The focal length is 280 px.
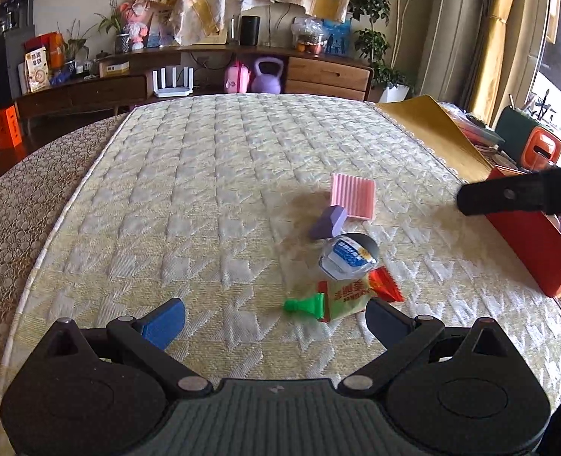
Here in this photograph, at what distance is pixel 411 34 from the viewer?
1.391 metres

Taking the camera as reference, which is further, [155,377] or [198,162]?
[198,162]

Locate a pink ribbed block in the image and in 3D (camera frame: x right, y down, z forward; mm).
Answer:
(353, 196), at (68, -29, 254)

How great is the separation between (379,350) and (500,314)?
137 mm

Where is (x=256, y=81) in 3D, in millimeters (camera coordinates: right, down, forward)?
(-137, -865, 1507)

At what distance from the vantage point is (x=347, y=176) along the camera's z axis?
0.260m

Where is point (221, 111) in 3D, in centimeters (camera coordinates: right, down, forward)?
(-9.9, -19.8, 44.4)

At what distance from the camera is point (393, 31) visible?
1.391m

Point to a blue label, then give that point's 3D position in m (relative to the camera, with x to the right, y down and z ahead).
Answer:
(348, 255), at (0.050, 0.020, 0.200)

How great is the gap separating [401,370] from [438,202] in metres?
0.308

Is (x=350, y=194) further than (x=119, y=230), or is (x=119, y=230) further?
(x=350, y=194)

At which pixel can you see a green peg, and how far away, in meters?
[304, 305], 0.174 meters

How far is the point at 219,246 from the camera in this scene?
0.214 metres

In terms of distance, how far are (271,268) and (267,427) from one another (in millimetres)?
160

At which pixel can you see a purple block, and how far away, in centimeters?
[329,221], 22.5 centimeters

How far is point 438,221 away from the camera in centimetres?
27.9

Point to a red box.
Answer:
(535, 242)

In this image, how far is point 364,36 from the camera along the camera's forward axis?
147.1 cm

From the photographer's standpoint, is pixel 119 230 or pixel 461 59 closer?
pixel 119 230

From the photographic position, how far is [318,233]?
22.6cm

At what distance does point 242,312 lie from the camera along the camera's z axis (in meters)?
0.174

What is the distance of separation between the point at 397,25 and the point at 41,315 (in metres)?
2.054
